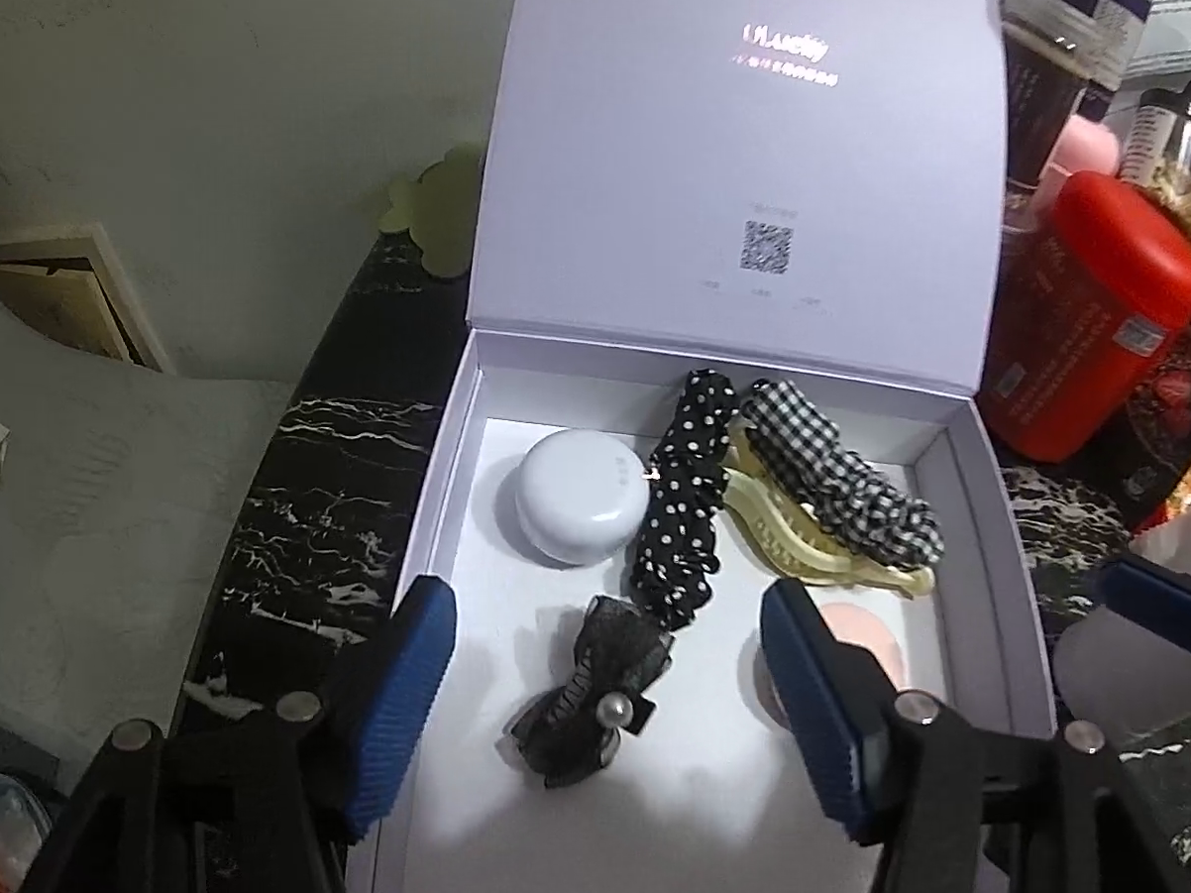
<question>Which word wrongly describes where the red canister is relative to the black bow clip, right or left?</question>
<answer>left</answer>
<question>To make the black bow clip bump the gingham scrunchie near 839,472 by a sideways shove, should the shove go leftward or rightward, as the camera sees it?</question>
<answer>rightward</answer>
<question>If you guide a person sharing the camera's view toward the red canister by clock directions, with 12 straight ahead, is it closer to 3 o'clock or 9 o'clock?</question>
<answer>3 o'clock</answer>
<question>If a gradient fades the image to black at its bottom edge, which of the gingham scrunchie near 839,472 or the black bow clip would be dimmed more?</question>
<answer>the black bow clip</answer>
